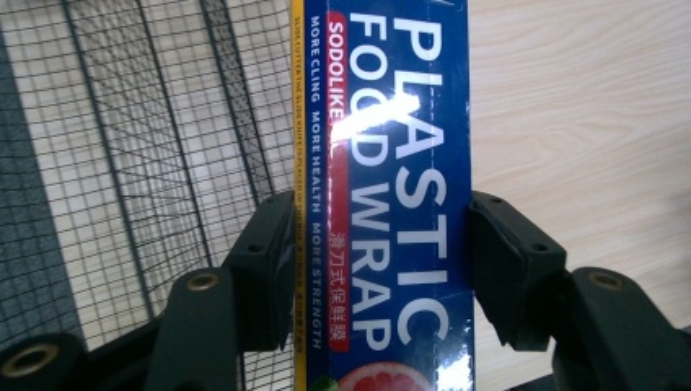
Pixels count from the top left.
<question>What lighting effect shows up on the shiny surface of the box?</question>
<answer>Bright white glare</answer>
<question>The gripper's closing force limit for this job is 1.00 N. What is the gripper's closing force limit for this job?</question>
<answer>1.00 N</answer>
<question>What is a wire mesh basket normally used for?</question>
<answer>It is normally used for holding or storing items.</answer>
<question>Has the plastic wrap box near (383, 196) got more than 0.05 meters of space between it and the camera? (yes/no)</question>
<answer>yes</answer>
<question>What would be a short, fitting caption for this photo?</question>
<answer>Gripper holding a food wrap box</answer>
